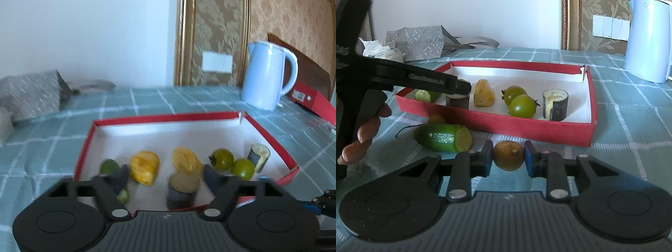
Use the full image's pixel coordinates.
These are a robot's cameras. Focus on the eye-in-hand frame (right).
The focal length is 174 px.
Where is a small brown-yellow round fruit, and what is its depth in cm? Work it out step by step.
Position in the image: (509, 154)
Endpoints: (508, 140), (508, 171)
Size in pixels = 171 - 140 = 31 px
Real size ≈ 2.3 cm
Depth = focal length · real size / size in pixels = 174 · 2.3 / 31 = 12.9 cm
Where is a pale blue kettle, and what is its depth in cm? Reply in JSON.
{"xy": [651, 38], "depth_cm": 31.8}
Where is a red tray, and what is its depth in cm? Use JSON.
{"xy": [513, 124], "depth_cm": 19.9}
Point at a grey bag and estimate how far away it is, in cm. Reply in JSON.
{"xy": [416, 43], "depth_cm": 55.8}
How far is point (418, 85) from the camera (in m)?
0.15
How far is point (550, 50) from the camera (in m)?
0.60
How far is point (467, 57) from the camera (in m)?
0.55
